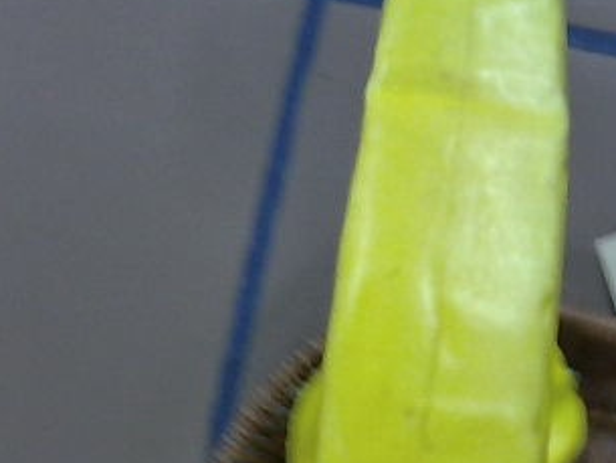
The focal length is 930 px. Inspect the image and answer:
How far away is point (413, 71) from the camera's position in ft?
0.429

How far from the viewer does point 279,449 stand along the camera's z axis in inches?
14.37

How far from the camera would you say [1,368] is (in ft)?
1.356

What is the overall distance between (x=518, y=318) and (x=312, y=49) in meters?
0.295

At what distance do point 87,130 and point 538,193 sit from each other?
317 mm

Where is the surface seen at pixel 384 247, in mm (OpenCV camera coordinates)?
(10, 2, 127)

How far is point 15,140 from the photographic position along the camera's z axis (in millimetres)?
417

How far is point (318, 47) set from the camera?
1.323ft

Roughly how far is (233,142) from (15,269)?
4.41 inches

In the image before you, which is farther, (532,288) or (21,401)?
(21,401)

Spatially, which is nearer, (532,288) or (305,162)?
(532,288)

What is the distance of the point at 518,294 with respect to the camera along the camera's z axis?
12.4 cm

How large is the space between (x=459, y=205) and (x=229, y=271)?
11.16 inches

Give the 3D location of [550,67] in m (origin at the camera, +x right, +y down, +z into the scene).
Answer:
(0.034, -0.023, 0.130)

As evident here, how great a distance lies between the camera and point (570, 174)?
38.7cm

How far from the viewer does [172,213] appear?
407mm

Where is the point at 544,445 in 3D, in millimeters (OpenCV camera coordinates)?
(32, 29, 125)

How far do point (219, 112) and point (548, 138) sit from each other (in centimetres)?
29.1

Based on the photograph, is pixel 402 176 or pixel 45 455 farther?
pixel 45 455

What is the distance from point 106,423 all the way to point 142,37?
0.556ft

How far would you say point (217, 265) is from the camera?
0.404m
